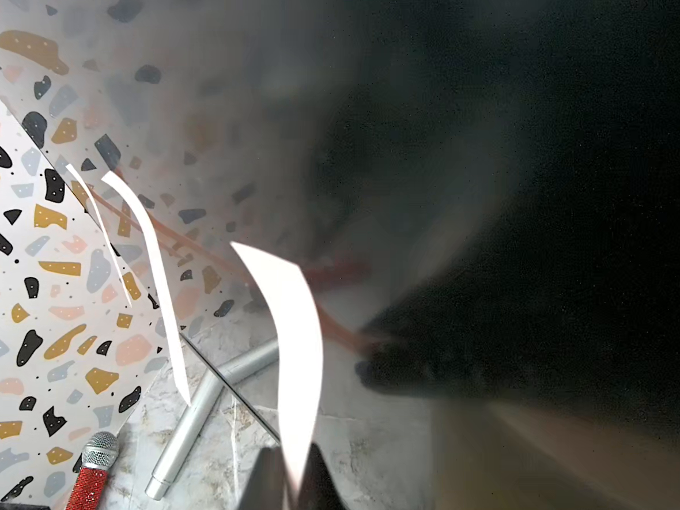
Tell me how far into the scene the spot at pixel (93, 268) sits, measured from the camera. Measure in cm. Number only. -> 55.8
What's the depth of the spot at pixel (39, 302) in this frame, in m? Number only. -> 0.509
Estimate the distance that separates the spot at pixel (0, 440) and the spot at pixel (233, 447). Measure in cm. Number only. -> 34.7
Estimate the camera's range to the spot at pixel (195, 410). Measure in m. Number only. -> 0.539
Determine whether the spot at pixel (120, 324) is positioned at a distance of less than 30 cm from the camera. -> No.
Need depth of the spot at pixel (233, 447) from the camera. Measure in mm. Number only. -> 517
